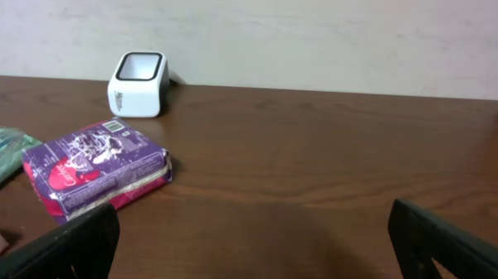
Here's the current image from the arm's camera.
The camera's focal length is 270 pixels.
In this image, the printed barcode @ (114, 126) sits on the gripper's left.
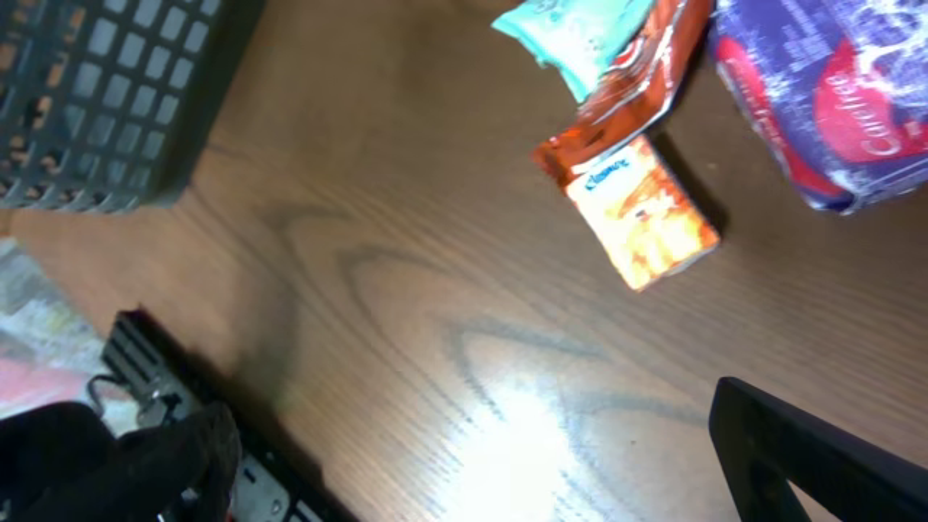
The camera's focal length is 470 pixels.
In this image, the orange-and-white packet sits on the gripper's right.
